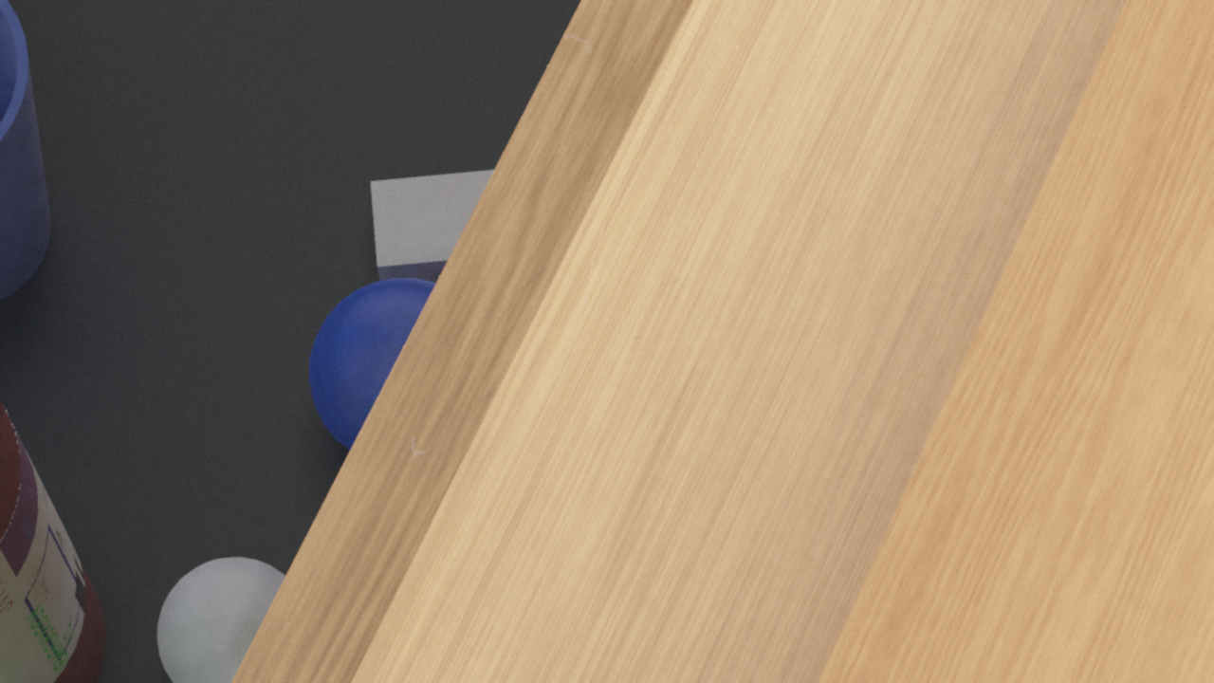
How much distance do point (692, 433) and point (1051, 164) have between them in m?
0.879

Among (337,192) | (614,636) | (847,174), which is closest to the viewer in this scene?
(614,636)

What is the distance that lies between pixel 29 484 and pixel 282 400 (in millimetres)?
163

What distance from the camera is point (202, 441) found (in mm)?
1080

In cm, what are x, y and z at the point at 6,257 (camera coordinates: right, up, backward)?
(-18.2, 2.5, -106.9)

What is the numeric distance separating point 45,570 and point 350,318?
131 mm

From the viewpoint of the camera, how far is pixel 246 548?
3.501ft

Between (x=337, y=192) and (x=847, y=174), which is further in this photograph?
(x=337, y=192)

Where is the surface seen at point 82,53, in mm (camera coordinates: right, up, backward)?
(-168, 92, -1129)

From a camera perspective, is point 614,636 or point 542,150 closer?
point 542,150

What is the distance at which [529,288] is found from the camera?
0.671 meters

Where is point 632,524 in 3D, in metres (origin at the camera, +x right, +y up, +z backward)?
(0.006, -0.047, -0.898)

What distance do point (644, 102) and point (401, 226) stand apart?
1.329 feet

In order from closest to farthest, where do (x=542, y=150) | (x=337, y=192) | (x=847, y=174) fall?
(x=542, y=150)
(x=847, y=174)
(x=337, y=192)

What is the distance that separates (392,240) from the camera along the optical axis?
108.5cm

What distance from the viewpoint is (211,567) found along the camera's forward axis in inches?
40.36

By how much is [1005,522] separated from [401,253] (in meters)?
0.698

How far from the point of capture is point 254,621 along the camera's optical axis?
101.3cm

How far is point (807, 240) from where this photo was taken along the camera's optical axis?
100.2cm

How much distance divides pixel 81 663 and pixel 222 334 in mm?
121

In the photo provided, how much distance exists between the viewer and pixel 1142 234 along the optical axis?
69.92 inches

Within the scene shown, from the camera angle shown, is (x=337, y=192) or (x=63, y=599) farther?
(x=337, y=192)

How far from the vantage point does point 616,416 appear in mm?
806
